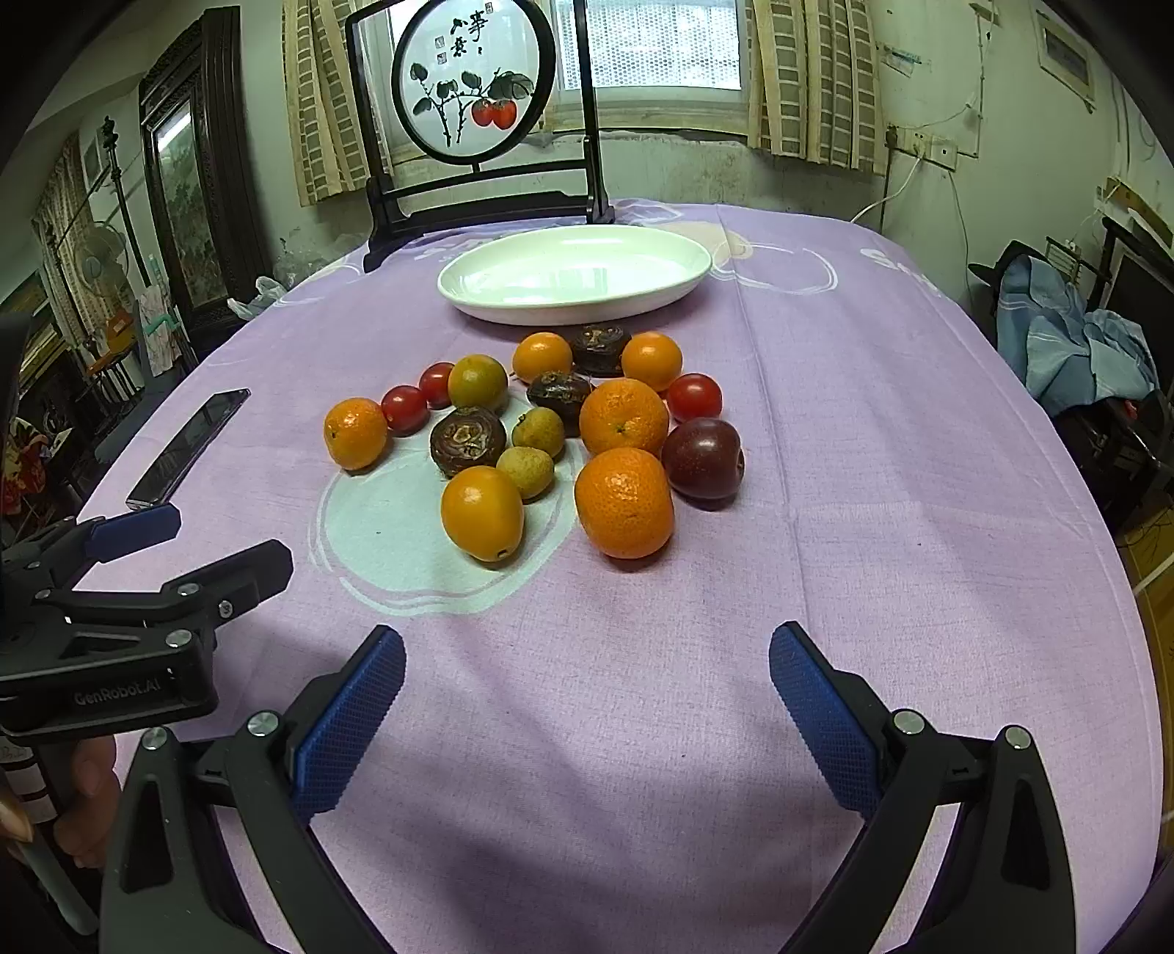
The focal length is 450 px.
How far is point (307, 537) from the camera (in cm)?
21.4
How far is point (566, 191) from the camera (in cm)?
102.4
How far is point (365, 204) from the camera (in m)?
1.063
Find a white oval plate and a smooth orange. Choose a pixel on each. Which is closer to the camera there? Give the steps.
White oval plate: pixel (564, 273), depth: about 41.7 cm
Smooth orange: pixel (621, 488), depth: about 17.0 cm
Comparison: 17.0 < 41.7
Answer: smooth orange
